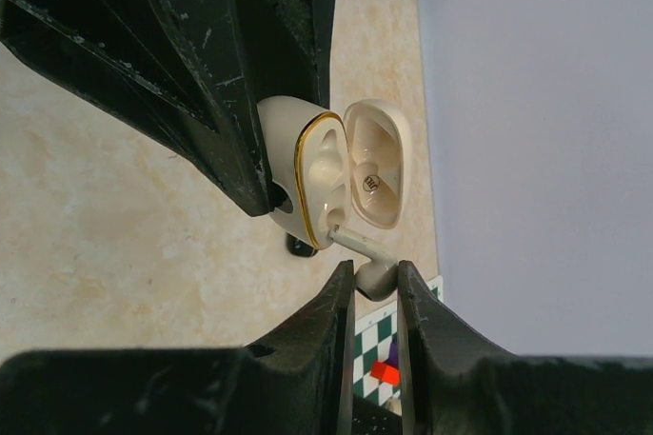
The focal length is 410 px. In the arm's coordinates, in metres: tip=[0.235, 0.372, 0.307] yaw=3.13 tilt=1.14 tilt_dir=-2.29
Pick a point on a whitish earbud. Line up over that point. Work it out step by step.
Whitish earbud: pixel (376, 275)
Where the gripper would land: (76, 210)
Gap right in the image ≈ -0.008 m, ignoring height (the point only appears right of the landing spot because of the viewpoint)
Gap up in the image ≈ -0.001 m
Image right, in the arm's axes = (cos(yaw), sin(yaw)) = (cos(3.13), sin(3.13)) = (-1.000, 0.012)
Image up, in the arm's axes = (-sin(yaw), cos(yaw)) = (-0.012, -1.000)
Move = gap right * image right + gap up * image up = -0.008 * (-1.000, 0.012) + (-0.001) * (-0.012, -1.000) = (0.008, 0.001) m
Target = tip + move = (0.235, 0.372) + (0.008, 0.001) = (0.243, 0.373) m
Distance to move = sqrt(0.008^2 + 0.001^2) = 0.008 m
Lined up to begin with (within 0.02 m)? 0.008 < 0.02, so yes
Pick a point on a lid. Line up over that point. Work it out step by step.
Lid: pixel (376, 125)
Where the gripper would land: (76, 210)
Gap right in the image ≈ -0.015 m, ignoring height (the point only appears right of the landing spot because of the viewpoint)
Gap up in the image ≈ 0.049 m
Image right, in the arm's axes = (cos(yaw), sin(yaw)) = (cos(3.13), sin(3.13)) = (-1.000, 0.012)
Image up, in the arm's axes = (-sin(yaw), cos(yaw)) = (-0.012, -1.000)
Move = gap right * image right + gap up * image up = -0.015 * (-1.000, 0.012) + 0.049 * (-0.012, -1.000) = (0.014, -0.049) m
Target = tip + move = (0.235, 0.372) + (0.014, -0.049) = (0.249, 0.323) m
Distance to move = sqrt(0.014^2 + (-0.049)^2) = 0.051 m
Lined up to begin with (within 0.02 m)? 0.051 >= 0.02, so no
